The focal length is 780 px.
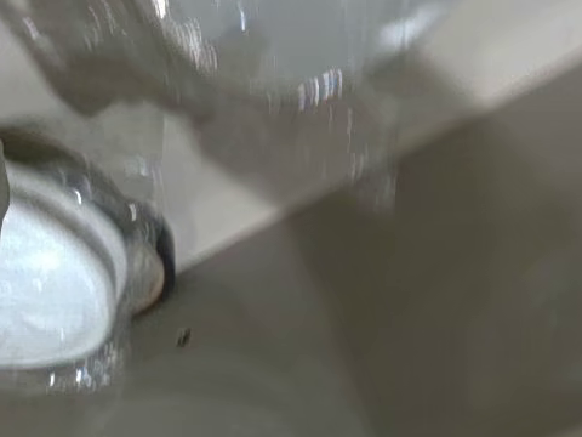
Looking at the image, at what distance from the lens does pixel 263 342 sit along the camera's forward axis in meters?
0.38

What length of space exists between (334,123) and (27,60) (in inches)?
4.96

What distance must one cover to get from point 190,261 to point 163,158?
0.184 ft

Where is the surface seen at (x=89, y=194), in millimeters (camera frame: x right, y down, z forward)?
(-85, -10, 327)

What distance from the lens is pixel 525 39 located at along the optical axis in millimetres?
312

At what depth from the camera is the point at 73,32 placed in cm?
29.9

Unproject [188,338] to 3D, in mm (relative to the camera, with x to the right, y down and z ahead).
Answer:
(-51, 58, 381)

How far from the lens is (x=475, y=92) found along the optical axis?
0.32 m

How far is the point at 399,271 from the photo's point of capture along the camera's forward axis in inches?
13.92

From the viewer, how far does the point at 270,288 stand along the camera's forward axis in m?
0.37

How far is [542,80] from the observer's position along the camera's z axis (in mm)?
320

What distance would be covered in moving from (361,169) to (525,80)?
7.4 centimetres

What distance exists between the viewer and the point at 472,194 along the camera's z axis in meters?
0.34

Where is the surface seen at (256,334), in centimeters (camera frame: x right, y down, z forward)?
(-1.7, 5.5, 37.4)

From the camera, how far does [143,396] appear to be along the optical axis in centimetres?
39.0
